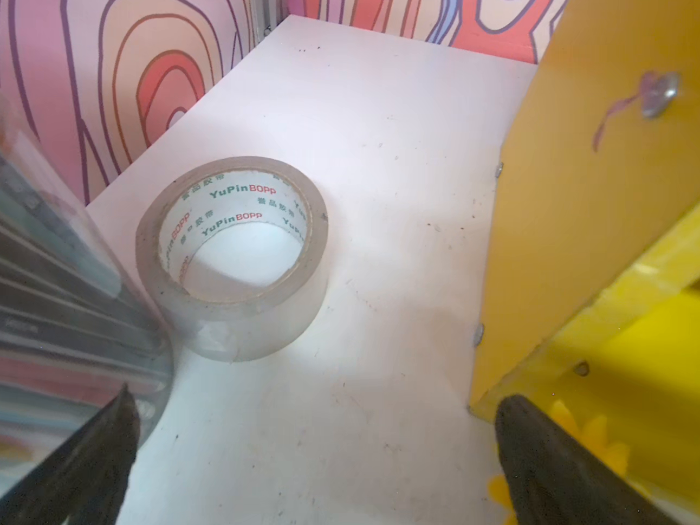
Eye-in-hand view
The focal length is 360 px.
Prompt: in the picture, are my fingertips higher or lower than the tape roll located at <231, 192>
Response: Lower

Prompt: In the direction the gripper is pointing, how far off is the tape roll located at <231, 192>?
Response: 140 millimeters

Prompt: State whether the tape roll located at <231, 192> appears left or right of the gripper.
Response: Left

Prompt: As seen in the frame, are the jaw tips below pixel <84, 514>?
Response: No

